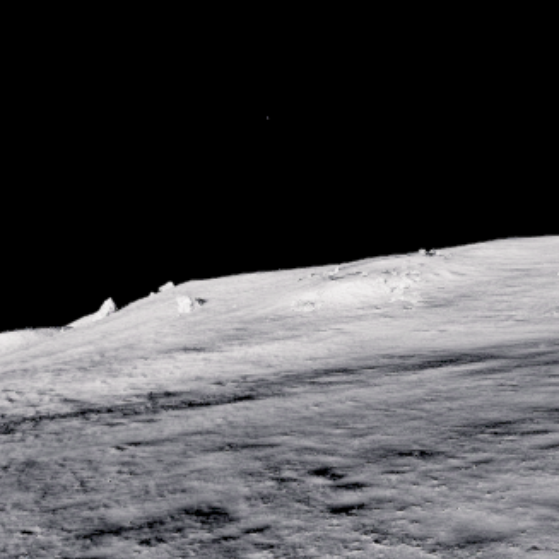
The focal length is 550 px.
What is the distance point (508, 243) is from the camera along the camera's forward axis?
6930 cm

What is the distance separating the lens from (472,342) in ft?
94.9

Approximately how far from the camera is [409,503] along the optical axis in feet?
28.4

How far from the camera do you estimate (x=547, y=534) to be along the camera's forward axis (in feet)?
22.9

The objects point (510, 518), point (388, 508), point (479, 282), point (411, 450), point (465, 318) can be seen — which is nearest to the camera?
point (510, 518)

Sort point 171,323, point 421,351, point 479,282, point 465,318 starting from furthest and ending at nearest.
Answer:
point 171,323 > point 479,282 > point 465,318 > point 421,351

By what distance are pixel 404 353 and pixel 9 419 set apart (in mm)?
19291

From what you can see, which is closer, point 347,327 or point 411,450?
point 411,450

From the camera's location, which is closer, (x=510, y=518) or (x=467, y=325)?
(x=510, y=518)

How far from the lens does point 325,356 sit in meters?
32.1

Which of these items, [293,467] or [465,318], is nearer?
[293,467]

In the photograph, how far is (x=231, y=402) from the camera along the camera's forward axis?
70.8 feet

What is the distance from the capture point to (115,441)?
17.3 m

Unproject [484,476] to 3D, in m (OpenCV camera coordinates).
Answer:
(3.29, 3.08, 9.28)

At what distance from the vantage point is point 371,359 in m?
28.3

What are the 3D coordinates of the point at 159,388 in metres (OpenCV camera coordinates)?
(-6.18, 5.50, 29.63)

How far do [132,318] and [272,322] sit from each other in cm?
3256

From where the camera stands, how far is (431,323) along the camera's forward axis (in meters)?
37.6

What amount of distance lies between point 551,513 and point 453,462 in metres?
2.75

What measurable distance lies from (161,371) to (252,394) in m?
14.3

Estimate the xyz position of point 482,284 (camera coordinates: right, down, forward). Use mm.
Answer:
(18046, 278, 48796)

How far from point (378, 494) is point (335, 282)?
4662cm

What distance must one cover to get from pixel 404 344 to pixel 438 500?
23940mm
